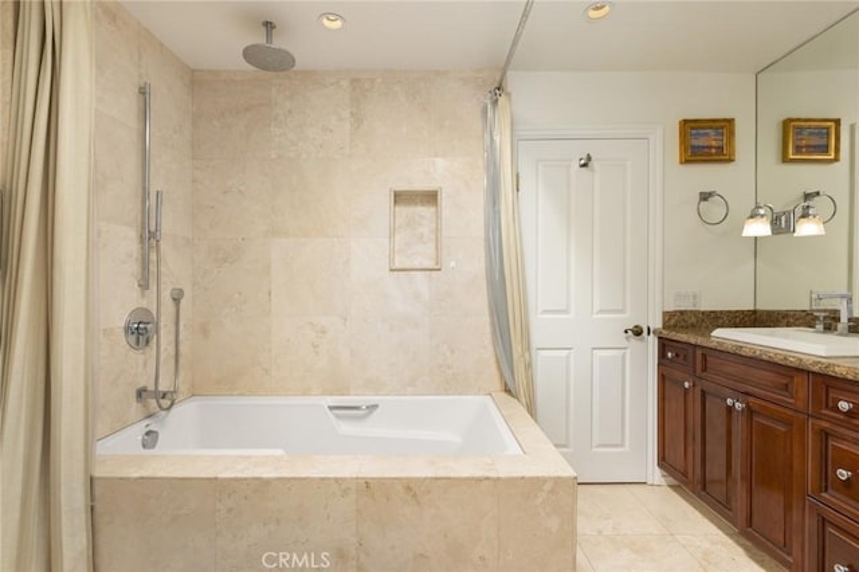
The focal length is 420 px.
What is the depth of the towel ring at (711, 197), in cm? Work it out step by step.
Endpoints: (712, 190), (712, 226)
True size ~ 20.9 cm
Size in pixels = 226 - 190 = 36 px
Depth = focal length * true size / size in pixels = 420 * 20.9 / 36 = 243.8 cm
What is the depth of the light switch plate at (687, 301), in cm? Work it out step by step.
Endpoints: (671, 300), (700, 300)
True size ~ 17.1 cm
Size in pixels = 700 - 671 = 29 px
Depth = focal length * true size / size in pixels = 420 * 17.1 / 29 = 247.7 cm
